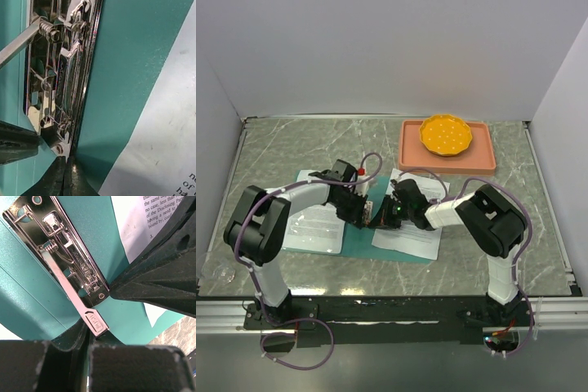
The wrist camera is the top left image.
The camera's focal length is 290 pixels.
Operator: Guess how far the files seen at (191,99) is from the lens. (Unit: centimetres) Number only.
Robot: 9.0
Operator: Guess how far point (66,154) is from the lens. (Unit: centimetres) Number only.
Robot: 14.4
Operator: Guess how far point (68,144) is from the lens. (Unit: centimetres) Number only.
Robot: 13.9
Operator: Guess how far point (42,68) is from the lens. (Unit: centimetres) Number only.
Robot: 13.5
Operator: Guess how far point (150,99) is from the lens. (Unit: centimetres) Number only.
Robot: 10.0
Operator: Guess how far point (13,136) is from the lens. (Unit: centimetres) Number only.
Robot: 14.6
